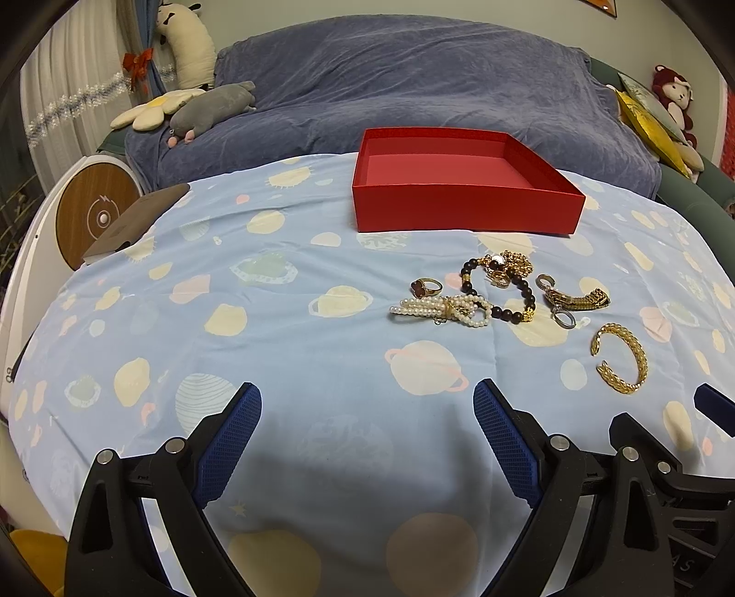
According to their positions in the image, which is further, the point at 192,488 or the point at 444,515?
the point at 444,515

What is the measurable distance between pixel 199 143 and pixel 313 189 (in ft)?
2.856

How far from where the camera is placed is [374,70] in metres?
0.889

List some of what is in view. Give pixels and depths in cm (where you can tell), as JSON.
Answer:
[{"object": "empty red cardboard box", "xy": [464, 213], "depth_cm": 24.7}, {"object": "pearl bracelet", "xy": [440, 309]}]

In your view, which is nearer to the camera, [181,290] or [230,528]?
[230,528]

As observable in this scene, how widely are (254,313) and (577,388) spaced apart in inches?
9.28

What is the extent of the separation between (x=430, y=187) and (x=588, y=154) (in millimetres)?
931

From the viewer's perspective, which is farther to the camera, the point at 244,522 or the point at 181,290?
the point at 181,290

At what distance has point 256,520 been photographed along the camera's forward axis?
0.352 feet

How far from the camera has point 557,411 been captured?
13.7 cm

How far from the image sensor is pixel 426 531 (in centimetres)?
10.2

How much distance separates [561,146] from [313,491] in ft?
3.505

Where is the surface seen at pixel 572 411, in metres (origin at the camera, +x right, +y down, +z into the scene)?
(0.126, 0.063, 0.135)

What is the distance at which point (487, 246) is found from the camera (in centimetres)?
24.4

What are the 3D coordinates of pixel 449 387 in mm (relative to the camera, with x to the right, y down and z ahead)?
(46, 45, 157)

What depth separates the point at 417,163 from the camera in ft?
1.271

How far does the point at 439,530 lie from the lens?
4.01 inches

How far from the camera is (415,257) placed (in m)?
0.238
